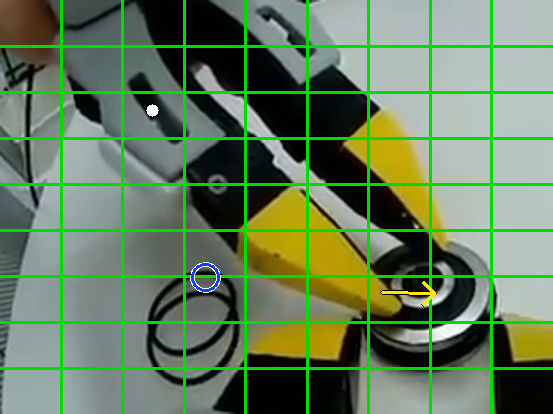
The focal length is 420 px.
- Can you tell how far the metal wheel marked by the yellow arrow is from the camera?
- 0.116 m
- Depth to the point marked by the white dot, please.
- 0.115 m
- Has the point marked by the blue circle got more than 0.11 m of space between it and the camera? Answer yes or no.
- Yes
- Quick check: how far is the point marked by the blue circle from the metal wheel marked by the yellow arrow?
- 0.106 m
